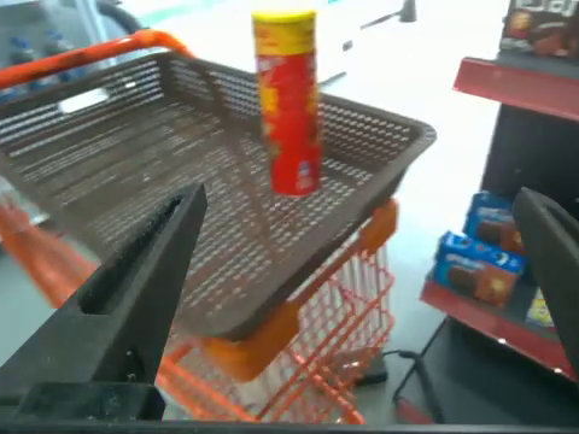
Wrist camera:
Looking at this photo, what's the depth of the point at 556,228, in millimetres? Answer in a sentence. The distance from the camera to the point at 556,228 is 100mm.
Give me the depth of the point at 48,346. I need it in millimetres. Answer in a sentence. In this image, the depth of the point at 48,346 is roughly 76mm.
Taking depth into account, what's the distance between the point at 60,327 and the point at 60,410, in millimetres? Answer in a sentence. The vector from the point at 60,327 to the point at 60,410 has a length of 18mm.
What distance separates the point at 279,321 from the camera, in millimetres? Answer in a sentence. From the viewpoint of this photo, the point at 279,321 is 357mm away.
